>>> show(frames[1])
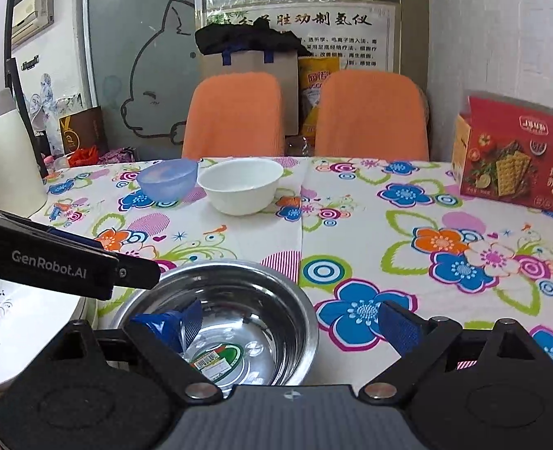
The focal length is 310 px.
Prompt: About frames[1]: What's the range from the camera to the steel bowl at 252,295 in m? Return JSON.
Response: {"answer_m": 0.236}

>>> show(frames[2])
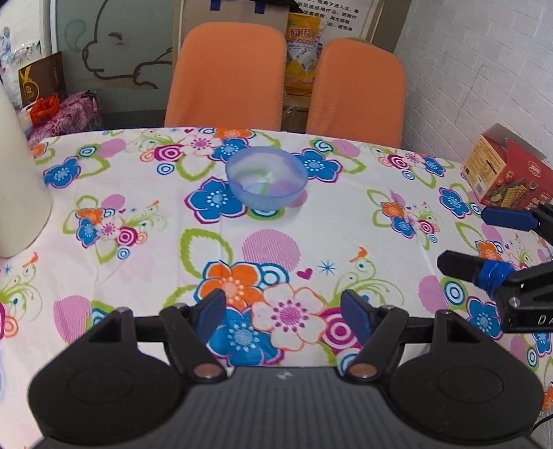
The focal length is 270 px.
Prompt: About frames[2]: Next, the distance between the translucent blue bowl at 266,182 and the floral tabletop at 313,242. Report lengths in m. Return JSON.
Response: {"answer_m": 0.115}

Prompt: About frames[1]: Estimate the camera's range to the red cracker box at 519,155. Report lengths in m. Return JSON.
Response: {"answer_m": 0.342}

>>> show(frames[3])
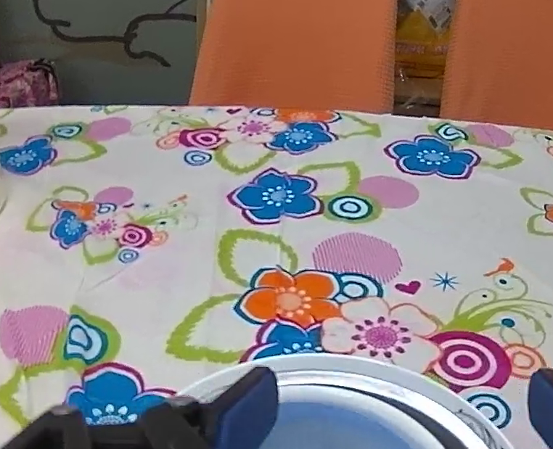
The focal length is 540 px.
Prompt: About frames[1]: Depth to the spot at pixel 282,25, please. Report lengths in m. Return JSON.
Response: {"answer_m": 1.199}

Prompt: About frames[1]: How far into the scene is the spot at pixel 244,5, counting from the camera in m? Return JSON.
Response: {"answer_m": 1.166}

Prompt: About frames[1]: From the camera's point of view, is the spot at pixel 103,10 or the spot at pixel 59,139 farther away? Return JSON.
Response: {"answer": "spot at pixel 59,139"}

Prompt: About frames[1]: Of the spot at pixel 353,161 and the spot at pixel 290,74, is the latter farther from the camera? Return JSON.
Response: {"answer": true}

